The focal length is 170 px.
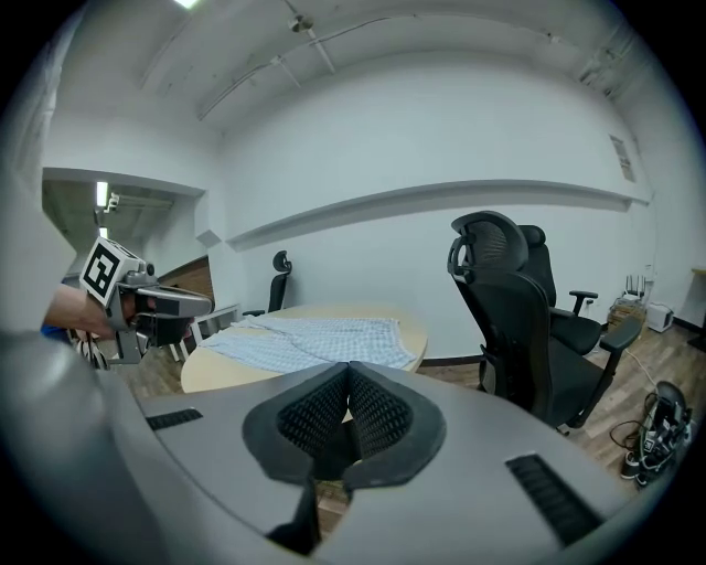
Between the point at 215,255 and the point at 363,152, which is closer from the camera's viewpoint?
the point at 363,152

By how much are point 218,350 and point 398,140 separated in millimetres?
1674

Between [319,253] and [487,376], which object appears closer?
[487,376]

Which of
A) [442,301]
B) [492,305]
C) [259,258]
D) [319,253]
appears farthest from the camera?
[259,258]

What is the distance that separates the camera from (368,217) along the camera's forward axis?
4.342 ft

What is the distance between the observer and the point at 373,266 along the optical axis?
135.3 centimetres

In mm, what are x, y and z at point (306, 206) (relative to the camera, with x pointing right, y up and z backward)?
(-364, 605, -1332)

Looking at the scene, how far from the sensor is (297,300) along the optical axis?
1611 mm

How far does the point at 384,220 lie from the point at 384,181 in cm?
29.8

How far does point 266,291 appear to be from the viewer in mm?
1730

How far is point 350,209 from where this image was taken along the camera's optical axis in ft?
4.46

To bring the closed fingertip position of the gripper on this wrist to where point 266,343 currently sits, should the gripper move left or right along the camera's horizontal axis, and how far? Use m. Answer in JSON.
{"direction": "left", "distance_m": 0.288}

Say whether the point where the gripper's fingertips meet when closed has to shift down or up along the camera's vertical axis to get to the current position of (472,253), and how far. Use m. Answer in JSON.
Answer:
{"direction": "up", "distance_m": 0.130}

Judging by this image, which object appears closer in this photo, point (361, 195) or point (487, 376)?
point (487, 376)

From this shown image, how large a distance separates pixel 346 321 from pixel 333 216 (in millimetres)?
1013

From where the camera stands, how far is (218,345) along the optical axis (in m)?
0.55

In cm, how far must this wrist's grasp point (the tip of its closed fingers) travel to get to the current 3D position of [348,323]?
59.2

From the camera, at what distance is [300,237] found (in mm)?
1530

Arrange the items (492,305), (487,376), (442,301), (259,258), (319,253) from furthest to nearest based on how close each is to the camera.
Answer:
(259,258) > (319,253) > (442,301) > (487,376) > (492,305)

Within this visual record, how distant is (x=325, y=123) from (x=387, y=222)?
109.2 centimetres

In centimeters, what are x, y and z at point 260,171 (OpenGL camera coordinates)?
(-90.9, 110.1, -143.9)

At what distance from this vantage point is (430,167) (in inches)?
39.59

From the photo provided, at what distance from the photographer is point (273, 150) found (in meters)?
1.37

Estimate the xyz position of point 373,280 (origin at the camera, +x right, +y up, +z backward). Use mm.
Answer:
(198, -20, -1364)

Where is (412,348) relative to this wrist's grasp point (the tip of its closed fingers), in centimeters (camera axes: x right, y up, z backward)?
(18.1, -14.1, -32.3)

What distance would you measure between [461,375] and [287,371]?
54.27 inches

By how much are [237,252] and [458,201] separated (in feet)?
7.65
